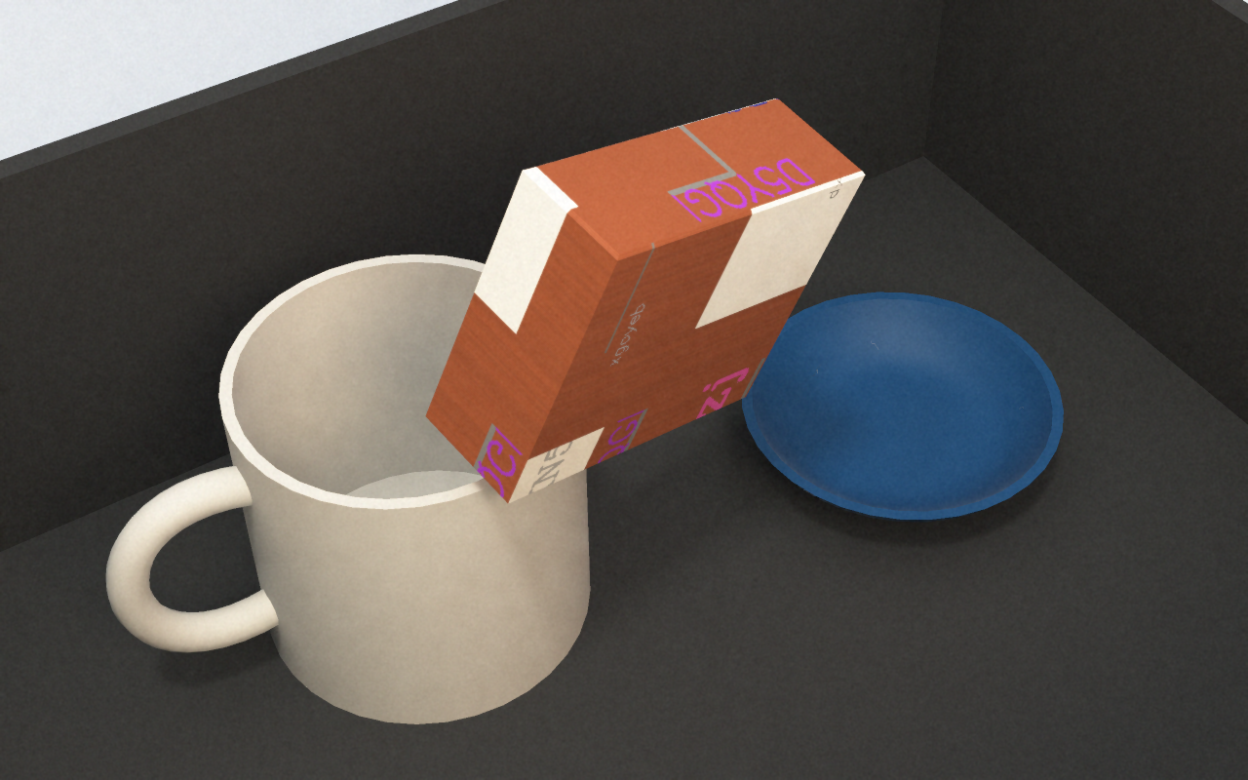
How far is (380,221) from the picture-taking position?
52.5 centimetres

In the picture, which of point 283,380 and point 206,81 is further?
point 206,81

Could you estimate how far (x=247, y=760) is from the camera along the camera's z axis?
47.4 centimetres

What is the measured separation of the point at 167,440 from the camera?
53.1cm

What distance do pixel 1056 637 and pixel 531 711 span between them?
138 millimetres

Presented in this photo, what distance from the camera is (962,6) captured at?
59.1 centimetres

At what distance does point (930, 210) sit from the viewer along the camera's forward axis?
2.041ft

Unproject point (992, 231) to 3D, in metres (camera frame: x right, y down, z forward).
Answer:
(0.118, -0.051, 0.614)

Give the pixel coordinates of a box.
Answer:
[637, 292]

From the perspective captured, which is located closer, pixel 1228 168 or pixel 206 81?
pixel 1228 168

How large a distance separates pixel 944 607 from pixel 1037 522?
0.04m

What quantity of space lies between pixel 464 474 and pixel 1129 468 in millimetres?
187

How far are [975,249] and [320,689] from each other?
0.26 meters

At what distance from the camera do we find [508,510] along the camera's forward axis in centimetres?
43.8

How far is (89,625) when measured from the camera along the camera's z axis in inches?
19.86

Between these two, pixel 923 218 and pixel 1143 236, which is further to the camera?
pixel 923 218

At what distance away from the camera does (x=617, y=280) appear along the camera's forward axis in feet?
1.23

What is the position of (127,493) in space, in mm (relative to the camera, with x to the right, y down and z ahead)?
(-139, 29, 536)
